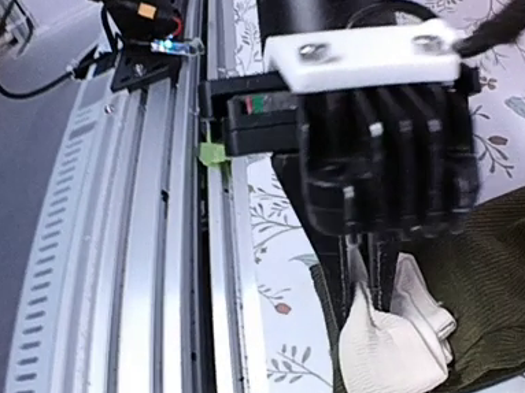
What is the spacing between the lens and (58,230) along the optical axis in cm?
32.1

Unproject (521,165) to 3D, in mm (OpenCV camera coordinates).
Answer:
(143, -17, 232)

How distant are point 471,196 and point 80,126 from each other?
38.9 centimetres

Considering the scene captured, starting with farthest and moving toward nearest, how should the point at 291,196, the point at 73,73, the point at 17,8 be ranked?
the point at 17,8 → the point at 73,73 → the point at 291,196

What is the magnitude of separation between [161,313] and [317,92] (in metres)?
0.198

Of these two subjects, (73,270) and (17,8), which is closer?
(73,270)

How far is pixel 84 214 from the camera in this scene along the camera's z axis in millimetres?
323

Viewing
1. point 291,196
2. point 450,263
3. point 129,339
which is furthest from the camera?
point 129,339

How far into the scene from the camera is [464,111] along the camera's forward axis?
3.01 inches

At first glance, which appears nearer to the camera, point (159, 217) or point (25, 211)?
point (159, 217)

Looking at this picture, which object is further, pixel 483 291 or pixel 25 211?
pixel 25 211

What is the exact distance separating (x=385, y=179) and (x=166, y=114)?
31.7 cm

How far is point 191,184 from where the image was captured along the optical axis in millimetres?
321

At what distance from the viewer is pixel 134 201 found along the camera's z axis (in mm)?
315

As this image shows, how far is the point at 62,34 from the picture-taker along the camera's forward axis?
597mm

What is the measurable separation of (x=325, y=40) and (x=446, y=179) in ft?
0.138

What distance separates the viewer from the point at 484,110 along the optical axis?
26.5 cm

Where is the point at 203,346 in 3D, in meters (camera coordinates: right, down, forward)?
(-0.033, 0.083, 0.249)

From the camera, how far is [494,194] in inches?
8.93

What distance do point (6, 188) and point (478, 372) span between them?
40.0 cm

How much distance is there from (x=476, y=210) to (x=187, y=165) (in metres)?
0.200

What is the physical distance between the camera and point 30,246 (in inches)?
12.67

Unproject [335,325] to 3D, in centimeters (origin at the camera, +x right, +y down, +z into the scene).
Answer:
(3.2, 5.7, 20.0)
